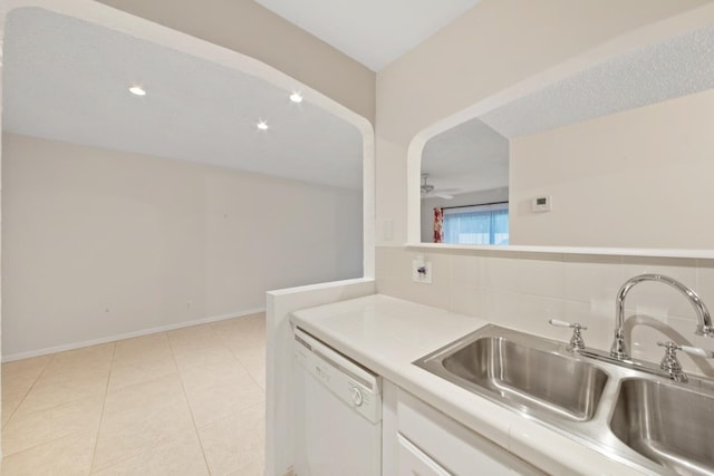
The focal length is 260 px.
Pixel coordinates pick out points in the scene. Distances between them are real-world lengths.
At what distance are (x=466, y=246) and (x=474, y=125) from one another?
1719 mm

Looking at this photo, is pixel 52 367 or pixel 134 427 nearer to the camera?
pixel 134 427

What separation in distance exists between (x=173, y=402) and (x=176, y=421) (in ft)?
0.84

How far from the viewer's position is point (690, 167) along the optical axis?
1718 mm

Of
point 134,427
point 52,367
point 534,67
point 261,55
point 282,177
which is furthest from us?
point 282,177

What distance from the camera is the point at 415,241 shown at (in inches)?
61.4

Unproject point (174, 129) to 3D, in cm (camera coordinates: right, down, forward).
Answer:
(-188, -112, 265)

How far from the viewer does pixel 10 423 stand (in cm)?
172

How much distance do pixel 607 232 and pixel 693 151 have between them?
2.21 feet

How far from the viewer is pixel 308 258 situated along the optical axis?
512 centimetres

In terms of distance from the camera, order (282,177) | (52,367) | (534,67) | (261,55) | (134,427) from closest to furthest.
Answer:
(534,67) < (261,55) < (134,427) < (52,367) < (282,177)

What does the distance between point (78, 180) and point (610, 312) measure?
184 inches

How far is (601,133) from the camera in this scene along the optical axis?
2.04m

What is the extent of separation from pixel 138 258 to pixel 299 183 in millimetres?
2690

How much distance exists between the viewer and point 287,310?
1337mm

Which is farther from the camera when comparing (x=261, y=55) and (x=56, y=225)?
(x=56, y=225)

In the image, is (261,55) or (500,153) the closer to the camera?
(261,55)

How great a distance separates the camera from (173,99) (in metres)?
2.06

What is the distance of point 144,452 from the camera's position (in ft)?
4.98

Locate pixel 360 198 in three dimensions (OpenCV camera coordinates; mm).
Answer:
(92, -921, 6066)

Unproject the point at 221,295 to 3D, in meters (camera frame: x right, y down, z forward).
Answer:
(-2.09, 0.90, 3.97)

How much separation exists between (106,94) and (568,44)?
2.94 metres

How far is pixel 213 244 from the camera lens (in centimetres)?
392
